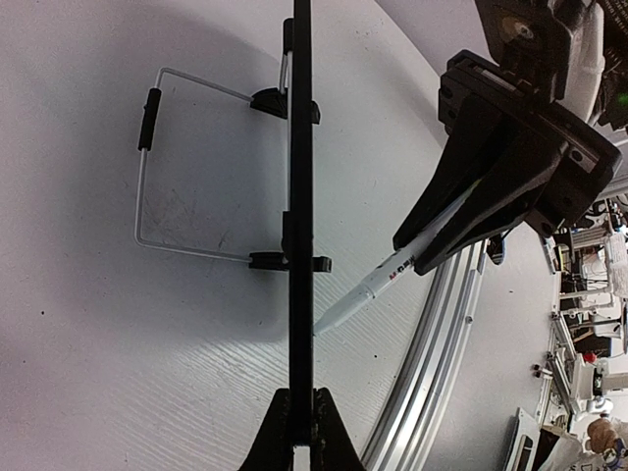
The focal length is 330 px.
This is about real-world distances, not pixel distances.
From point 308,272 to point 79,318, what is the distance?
20.2 centimetres

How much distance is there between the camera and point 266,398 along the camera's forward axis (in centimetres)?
25.7

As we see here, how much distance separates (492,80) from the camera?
0.13m

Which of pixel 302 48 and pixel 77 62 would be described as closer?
pixel 302 48

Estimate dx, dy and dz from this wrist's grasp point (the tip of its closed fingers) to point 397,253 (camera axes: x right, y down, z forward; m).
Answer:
(0.041, -0.041, 0.050)

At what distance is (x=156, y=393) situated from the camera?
210 mm

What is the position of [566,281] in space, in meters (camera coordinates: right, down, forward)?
(2.300, 0.456, 2.301)

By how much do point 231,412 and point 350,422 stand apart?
13.2 cm

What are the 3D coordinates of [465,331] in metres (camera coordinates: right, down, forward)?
(0.227, 0.144, 0.422)

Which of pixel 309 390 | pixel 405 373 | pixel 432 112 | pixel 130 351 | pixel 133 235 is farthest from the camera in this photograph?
pixel 432 112

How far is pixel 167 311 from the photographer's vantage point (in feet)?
0.76

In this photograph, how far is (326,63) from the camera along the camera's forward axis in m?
0.40

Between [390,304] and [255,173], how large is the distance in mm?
206

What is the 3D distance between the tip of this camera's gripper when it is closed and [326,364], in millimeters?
219

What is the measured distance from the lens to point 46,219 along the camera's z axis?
0.629ft

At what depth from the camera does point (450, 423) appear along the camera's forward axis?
376 mm

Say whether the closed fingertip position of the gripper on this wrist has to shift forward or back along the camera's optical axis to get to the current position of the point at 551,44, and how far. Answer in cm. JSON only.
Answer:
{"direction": "back", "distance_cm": 2.0}

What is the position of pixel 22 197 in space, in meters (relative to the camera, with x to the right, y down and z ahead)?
(-0.207, -0.023, 0.183)

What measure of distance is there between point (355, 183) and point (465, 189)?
0.23 meters

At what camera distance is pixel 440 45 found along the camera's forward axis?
1.881 feet

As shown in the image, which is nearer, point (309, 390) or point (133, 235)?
point (309, 390)

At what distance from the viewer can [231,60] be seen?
315 millimetres

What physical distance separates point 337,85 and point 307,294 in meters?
0.38

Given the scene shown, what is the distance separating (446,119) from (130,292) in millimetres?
241

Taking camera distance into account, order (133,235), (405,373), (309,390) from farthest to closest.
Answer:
(405,373) → (133,235) → (309,390)

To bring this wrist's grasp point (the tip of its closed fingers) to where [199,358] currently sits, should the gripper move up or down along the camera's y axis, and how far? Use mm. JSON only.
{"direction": "down", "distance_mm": 48}
